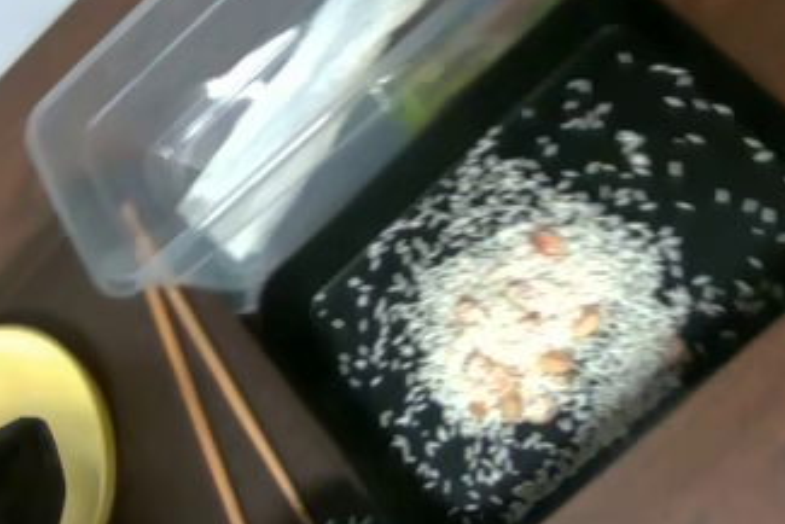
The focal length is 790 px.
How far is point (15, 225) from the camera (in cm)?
55.7
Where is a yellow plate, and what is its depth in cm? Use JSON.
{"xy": [6, 375], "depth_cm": 51.2}
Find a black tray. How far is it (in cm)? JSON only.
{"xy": [607, 39], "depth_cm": 43.0}
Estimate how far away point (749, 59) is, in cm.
40.3
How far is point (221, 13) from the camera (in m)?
0.50
